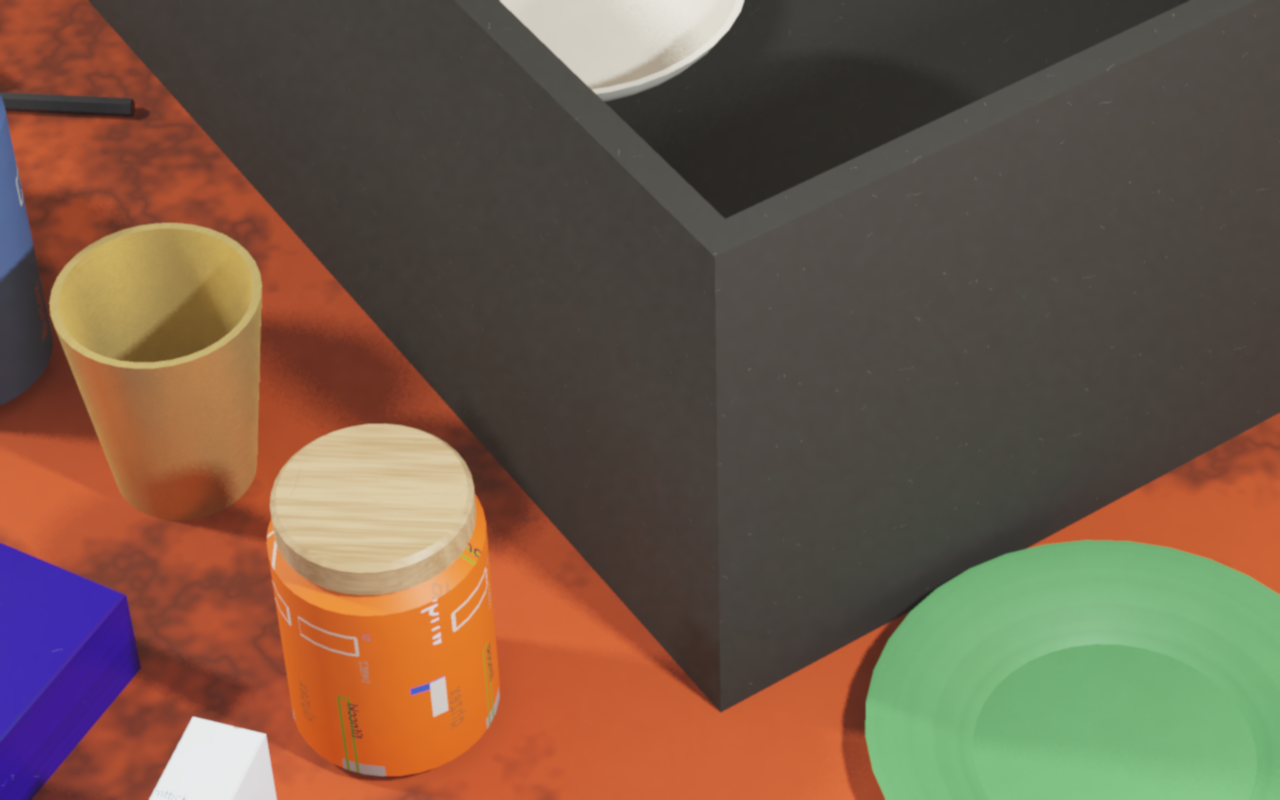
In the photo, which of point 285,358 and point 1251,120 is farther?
point 285,358

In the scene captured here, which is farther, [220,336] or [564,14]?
[564,14]

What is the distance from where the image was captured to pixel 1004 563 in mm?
1213

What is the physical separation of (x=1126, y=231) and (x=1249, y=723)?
178mm

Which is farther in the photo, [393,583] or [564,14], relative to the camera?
[564,14]

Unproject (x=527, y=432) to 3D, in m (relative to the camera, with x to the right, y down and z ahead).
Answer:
(-0.041, 0.012, 1.238)

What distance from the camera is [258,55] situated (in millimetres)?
1319

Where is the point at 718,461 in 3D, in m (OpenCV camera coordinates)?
(0.026, 0.020, 1.099)

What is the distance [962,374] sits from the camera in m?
1.149

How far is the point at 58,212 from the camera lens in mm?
1386

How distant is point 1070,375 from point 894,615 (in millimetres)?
109

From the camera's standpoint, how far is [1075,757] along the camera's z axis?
116.7 centimetres

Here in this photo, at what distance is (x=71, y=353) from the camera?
1.203 metres

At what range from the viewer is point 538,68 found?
43.29 inches

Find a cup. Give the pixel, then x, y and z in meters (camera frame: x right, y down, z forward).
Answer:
(179, 406), at (-0.166, 0.002, 1.208)

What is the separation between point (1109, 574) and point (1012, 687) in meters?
0.059

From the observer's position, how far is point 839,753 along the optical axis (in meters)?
1.176

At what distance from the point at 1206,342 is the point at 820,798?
0.735ft
